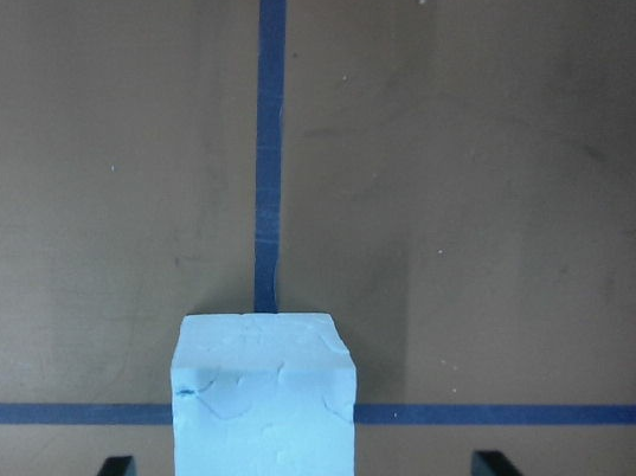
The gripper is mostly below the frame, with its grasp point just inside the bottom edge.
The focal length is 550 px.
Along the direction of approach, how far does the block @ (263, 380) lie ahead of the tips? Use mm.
roughly 15 millimeters
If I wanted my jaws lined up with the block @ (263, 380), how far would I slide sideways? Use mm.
left 11 millimeters
